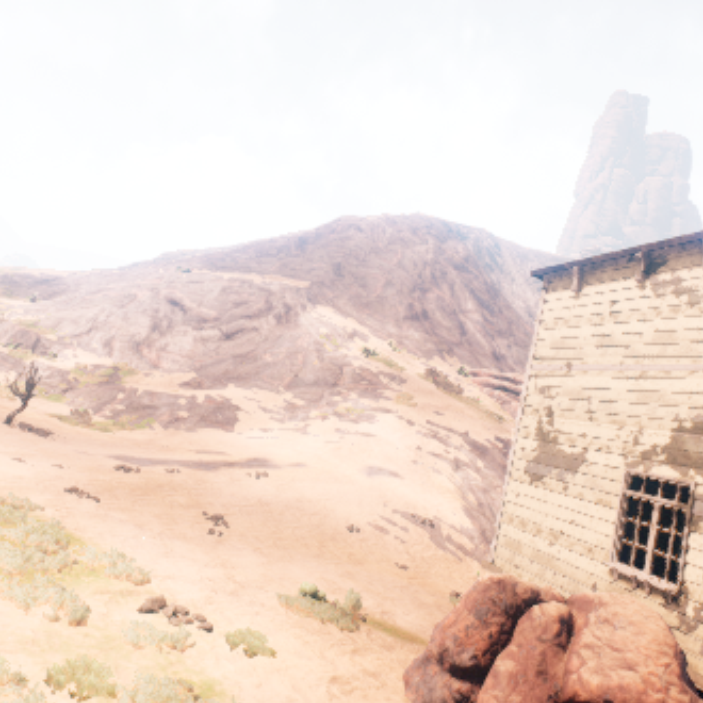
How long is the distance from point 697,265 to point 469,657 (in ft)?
23.0

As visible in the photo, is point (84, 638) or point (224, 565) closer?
point (84, 638)

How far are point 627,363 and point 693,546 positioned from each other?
3.18 m

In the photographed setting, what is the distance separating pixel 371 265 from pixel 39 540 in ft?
149

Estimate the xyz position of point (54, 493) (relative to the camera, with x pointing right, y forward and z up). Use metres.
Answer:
(-5.64, 12.91, -2.59)

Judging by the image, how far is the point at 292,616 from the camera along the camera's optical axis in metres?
10.5

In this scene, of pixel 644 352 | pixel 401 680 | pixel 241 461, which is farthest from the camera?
pixel 241 461

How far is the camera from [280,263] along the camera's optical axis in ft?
180

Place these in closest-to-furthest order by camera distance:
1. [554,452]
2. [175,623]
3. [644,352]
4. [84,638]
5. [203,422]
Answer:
[84,638] < [175,623] < [644,352] < [554,452] < [203,422]

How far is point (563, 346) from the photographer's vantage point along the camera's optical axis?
14217mm

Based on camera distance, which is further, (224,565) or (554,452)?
(554,452)

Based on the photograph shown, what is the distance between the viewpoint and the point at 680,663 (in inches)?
322

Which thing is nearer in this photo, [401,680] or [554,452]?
[401,680]

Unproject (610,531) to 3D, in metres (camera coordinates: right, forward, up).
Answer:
(4.02, 11.89, -2.72)

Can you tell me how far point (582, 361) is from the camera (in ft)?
44.5

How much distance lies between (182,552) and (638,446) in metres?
7.69

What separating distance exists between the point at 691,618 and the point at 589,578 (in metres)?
2.04

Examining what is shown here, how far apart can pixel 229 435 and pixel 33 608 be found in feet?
64.6

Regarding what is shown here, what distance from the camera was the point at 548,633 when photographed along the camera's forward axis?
8.39m

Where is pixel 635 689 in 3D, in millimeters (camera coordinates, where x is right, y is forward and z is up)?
(2765, 7736, -3259)

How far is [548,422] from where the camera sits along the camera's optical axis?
14.1 metres

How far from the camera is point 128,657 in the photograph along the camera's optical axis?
280 inches

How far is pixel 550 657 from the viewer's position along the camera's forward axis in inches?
326
